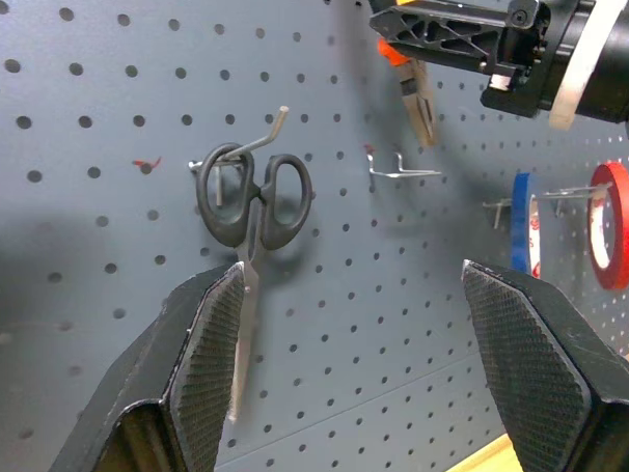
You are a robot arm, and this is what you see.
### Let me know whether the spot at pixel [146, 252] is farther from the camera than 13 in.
no

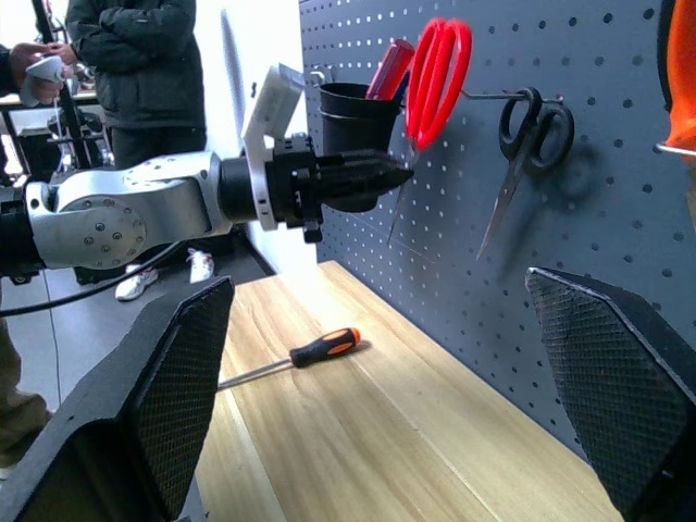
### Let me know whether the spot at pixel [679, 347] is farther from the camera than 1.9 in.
yes

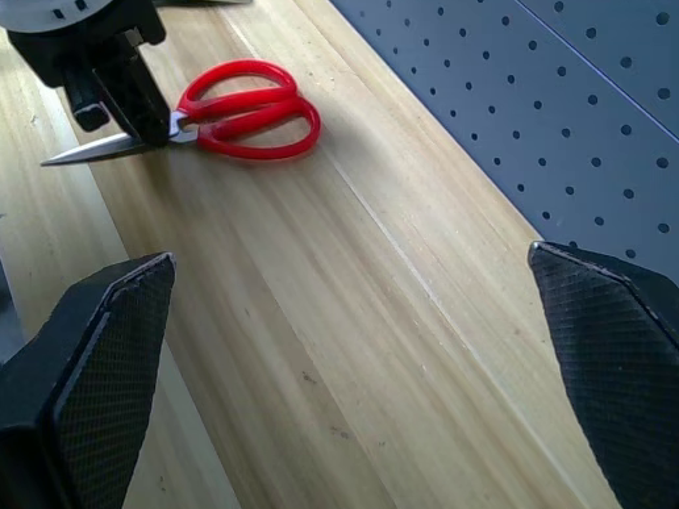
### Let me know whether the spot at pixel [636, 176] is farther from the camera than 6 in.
yes

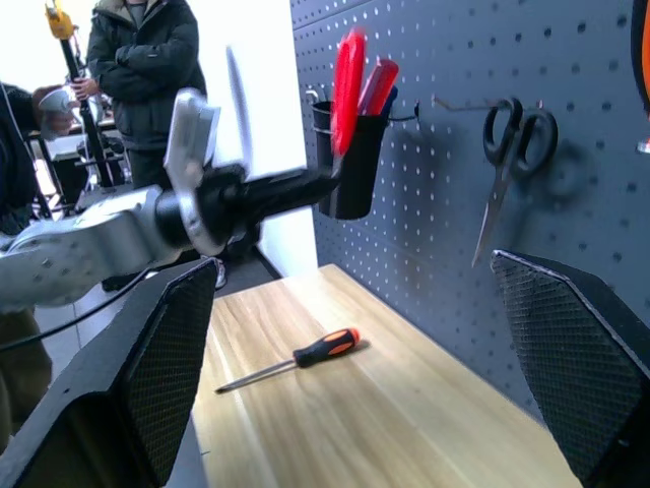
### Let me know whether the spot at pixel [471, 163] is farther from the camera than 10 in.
yes

